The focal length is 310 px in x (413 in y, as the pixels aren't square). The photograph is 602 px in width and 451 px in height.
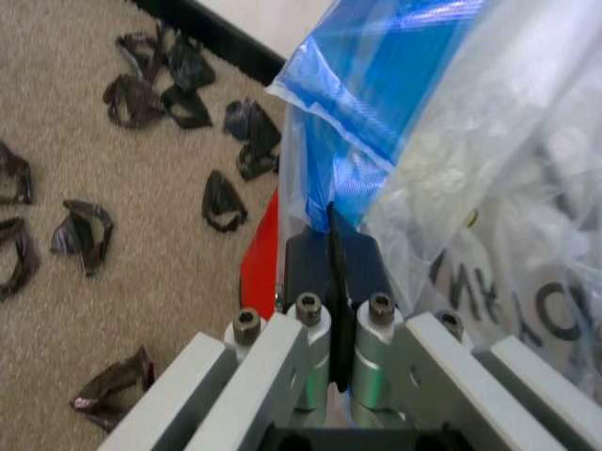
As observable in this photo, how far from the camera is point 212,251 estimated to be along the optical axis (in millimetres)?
381

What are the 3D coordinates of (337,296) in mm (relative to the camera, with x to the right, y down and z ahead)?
(13, 17, 102)

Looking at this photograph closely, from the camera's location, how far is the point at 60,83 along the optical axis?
0.364 meters

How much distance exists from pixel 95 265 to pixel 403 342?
13.25 inches

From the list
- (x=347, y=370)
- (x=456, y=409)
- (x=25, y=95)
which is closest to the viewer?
(x=456, y=409)

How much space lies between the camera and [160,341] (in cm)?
32.2

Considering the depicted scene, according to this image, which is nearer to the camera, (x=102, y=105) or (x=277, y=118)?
(x=102, y=105)

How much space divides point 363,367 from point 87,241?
332mm

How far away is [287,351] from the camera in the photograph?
0.073 m

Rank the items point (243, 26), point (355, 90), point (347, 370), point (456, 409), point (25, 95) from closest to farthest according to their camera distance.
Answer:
point (456, 409) < point (347, 370) < point (355, 90) < point (25, 95) < point (243, 26)

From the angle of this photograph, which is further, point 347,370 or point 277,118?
point 277,118

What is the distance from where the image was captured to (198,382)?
0.224ft

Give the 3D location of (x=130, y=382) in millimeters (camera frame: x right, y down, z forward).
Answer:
(-162, 111, 294)

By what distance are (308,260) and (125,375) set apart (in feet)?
0.878

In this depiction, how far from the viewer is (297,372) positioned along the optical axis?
80 millimetres

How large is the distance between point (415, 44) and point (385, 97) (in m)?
0.018

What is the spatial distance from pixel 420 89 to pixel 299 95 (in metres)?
0.050

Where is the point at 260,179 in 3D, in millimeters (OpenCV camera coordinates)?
(-56, -54, 449)

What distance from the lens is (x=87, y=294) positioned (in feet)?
1.006

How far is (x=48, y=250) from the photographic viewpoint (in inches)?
11.93

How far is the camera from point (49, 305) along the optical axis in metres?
0.289

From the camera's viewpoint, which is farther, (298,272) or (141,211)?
(141,211)
